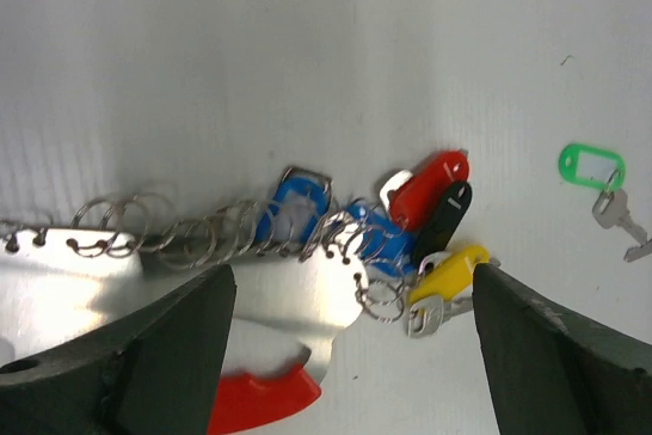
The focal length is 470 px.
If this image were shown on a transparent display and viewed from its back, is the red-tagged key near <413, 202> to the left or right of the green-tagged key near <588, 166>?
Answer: right
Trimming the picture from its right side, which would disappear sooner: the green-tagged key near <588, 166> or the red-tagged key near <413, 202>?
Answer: the green-tagged key
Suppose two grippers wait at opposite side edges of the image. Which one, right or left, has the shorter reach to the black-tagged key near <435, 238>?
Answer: right
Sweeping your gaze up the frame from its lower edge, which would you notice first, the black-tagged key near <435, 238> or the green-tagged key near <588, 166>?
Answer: the black-tagged key
